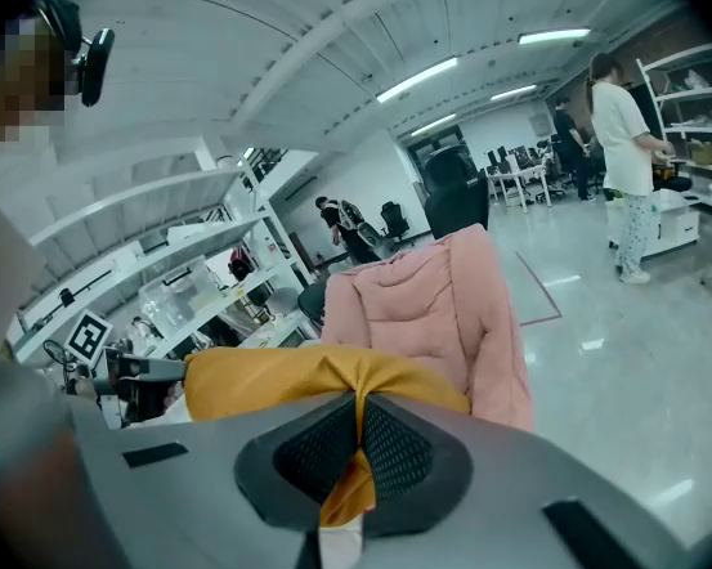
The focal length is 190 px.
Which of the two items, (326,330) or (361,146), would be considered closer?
(326,330)

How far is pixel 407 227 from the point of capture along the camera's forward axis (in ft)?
14.624

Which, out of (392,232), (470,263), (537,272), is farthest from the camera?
(392,232)

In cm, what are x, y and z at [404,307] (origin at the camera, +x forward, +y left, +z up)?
(65.8, -17.0, -7.8)

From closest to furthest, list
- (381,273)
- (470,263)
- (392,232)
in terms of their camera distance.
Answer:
(470,263) < (381,273) < (392,232)

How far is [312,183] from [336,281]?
4.733 metres

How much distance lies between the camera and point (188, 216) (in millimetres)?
1374

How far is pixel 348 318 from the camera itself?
2.437 ft

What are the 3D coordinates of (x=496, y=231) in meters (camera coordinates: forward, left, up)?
(2.771, -2.340, 0.919)

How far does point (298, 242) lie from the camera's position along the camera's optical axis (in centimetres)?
482.0

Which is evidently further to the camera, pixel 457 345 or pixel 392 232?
pixel 392 232

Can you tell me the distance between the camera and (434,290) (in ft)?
1.976

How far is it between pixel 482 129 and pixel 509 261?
408.8 centimetres

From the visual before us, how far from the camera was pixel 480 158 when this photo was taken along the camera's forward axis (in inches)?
152.00

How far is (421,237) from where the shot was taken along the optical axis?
4542 millimetres

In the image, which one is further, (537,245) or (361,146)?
(361,146)

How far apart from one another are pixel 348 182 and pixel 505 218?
3.536 meters

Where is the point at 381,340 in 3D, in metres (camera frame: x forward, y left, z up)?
(0.712, -0.097, -0.213)

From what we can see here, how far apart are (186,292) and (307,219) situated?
15.137 ft

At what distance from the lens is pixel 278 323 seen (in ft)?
4.741

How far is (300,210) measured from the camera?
5.042 meters

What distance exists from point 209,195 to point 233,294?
953mm

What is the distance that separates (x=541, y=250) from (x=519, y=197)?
2319mm
